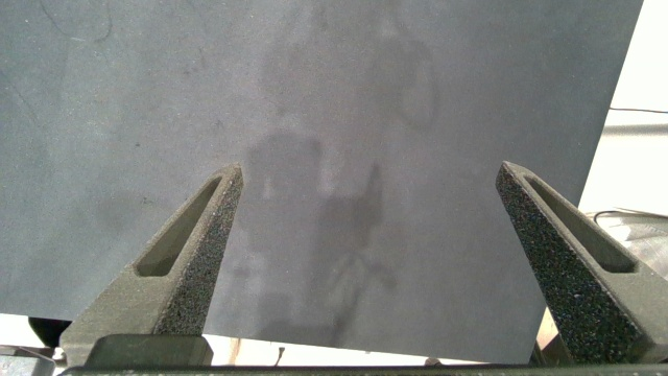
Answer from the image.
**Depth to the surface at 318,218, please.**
31.0 cm

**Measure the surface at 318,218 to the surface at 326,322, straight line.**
10.4 cm

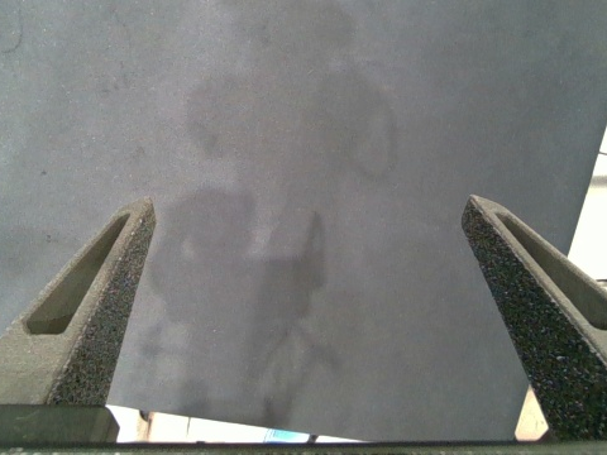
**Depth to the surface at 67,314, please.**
8.0 cm

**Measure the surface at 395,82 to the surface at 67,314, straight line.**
29.9 cm

